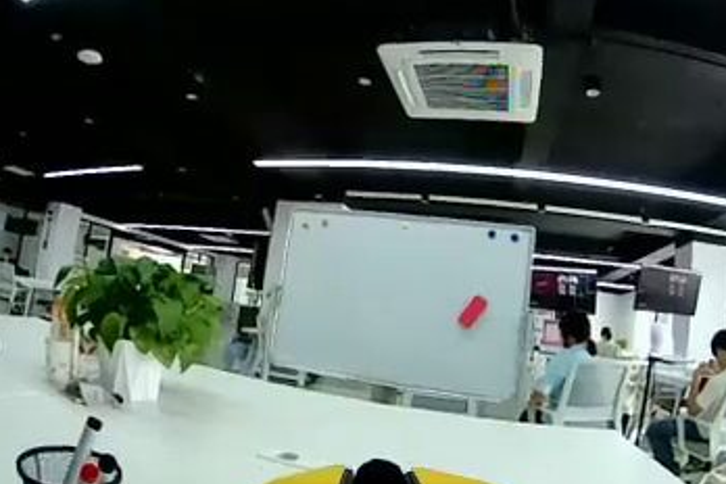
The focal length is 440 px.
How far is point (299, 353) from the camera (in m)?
1.571
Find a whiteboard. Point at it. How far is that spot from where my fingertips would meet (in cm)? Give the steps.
Where the fingertips would meet: pixel (398, 450), depth ≈ 12.8 cm
Whiteboard: pixel (378, 288), depth ≈ 152.5 cm
Ahead = object depth − fingertip depth = 152.5 − 12.8 = 139.7 cm
Right of the fingertips ≈ 4.5 cm
Down from the fingertips ≈ 0.7 cm
Straight-line distance = √(ahead² + right² + down²) = √(139.7² + 4.5² + 0.7²) = 139.8 cm
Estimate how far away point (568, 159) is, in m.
3.767
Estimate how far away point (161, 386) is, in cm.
97.8
